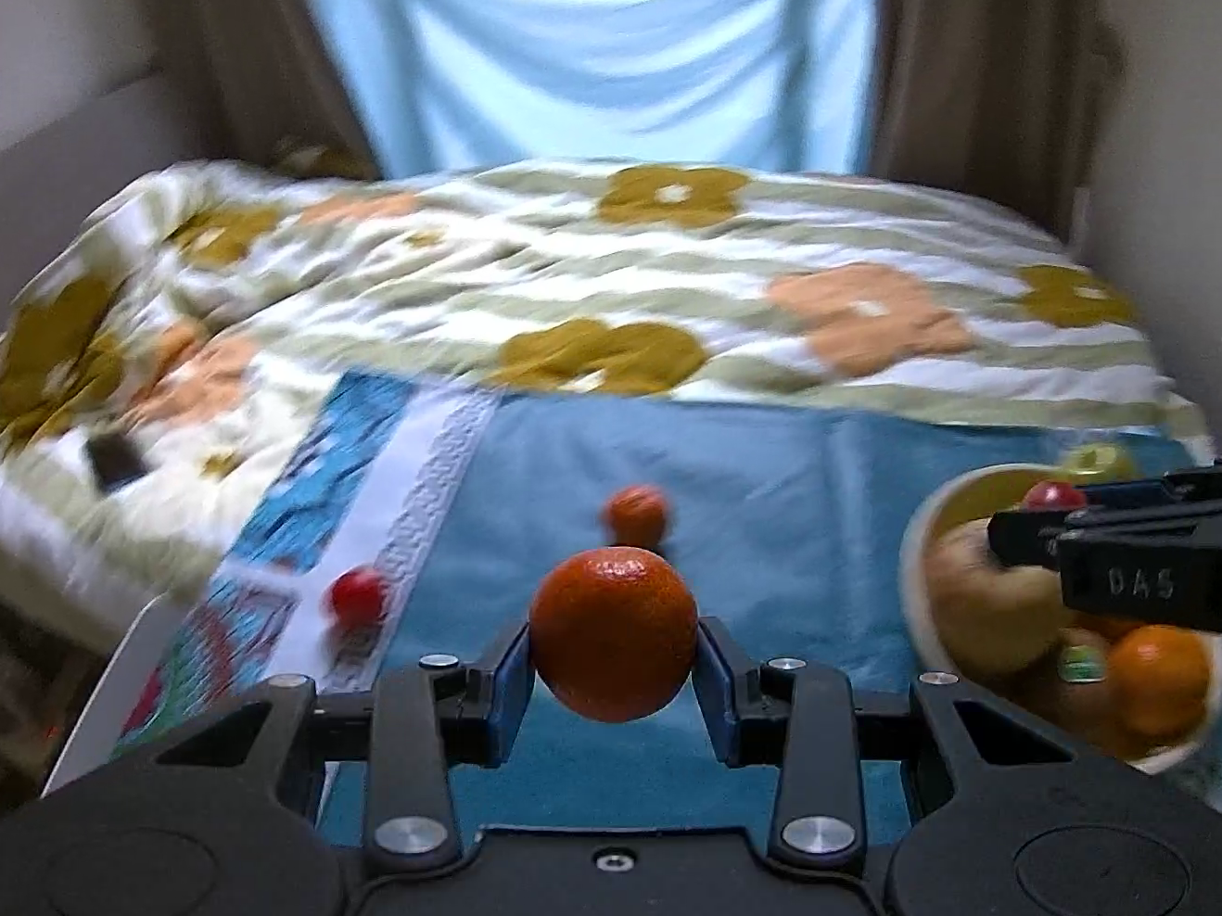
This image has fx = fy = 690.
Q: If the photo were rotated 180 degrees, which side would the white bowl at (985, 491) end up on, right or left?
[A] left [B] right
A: A
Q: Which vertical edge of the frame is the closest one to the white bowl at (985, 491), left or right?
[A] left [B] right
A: B
